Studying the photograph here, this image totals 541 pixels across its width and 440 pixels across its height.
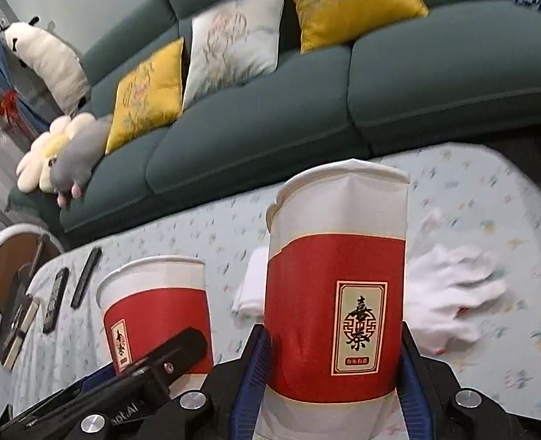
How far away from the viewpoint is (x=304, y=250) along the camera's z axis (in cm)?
10.1

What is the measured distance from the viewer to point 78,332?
58.1cm

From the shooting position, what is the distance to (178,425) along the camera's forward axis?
0.066 metres

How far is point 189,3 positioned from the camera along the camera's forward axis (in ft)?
4.257

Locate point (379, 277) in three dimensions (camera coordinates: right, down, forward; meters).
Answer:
(0.031, 0.016, 0.094)

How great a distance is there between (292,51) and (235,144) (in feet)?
1.510

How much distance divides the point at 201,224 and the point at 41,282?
674 millimetres

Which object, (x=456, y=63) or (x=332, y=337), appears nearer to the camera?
(x=332, y=337)

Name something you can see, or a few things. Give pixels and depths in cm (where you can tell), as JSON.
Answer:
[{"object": "round wooden tray", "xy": [14, 264]}, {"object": "folded tissue", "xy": [249, 293], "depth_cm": 38.1}, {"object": "white glove", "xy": [451, 293], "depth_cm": 27.3}]

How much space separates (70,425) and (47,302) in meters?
0.867

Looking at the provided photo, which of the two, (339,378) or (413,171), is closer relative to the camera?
(339,378)

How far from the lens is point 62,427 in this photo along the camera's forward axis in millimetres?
82

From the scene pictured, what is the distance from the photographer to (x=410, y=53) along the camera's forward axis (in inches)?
29.38

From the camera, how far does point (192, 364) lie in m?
0.161

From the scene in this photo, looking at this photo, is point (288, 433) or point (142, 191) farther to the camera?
point (142, 191)

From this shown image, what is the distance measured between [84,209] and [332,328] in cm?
145.7

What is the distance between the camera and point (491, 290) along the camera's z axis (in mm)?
263

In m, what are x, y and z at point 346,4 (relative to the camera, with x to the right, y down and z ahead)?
(0.206, -0.682, 0.923)
